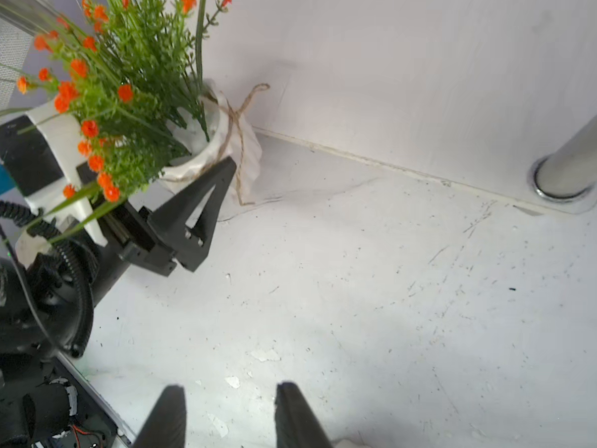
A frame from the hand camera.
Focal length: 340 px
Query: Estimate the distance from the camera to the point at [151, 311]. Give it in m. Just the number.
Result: 0.418
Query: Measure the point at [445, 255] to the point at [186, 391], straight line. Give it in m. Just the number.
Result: 0.303
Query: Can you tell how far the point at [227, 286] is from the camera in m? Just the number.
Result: 0.390
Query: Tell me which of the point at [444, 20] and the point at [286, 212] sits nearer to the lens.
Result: point at [444, 20]
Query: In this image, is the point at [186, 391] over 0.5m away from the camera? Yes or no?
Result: no
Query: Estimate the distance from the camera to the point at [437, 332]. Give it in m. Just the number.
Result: 0.325
